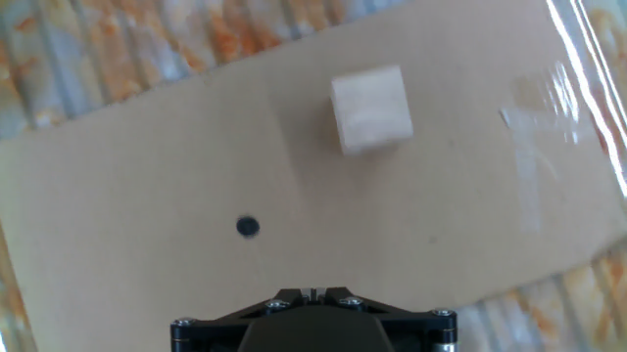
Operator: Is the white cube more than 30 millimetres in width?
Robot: yes
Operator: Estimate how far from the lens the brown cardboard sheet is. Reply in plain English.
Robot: In this image, the depth of the brown cardboard sheet is roughly 434 millimetres.
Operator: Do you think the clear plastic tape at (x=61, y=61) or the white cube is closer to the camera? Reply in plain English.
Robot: In the depth comparison of the clear plastic tape at (x=61, y=61) and the white cube, the closer one is the white cube.
